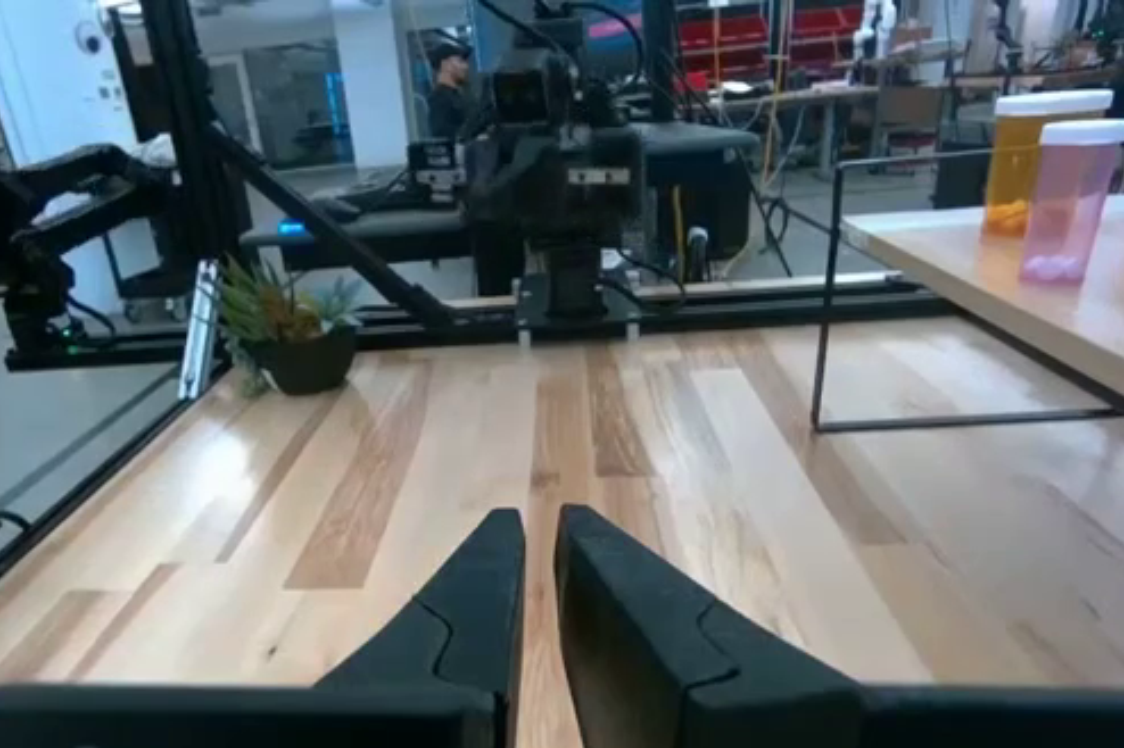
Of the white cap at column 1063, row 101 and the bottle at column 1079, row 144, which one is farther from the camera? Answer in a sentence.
Looking at the bottle at column 1079, row 144 and the white cap at column 1063, row 101, the one further back is the white cap.

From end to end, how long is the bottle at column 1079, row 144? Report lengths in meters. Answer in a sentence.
The true length of the bottle at column 1079, row 144, not its pixel size, is 0.061m.

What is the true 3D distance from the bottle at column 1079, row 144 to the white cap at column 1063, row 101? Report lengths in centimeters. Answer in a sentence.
The real-world distance between the bottle at column 1079, row 144 and the white cap at column 1063, row 101 is approximately 9.5cm.

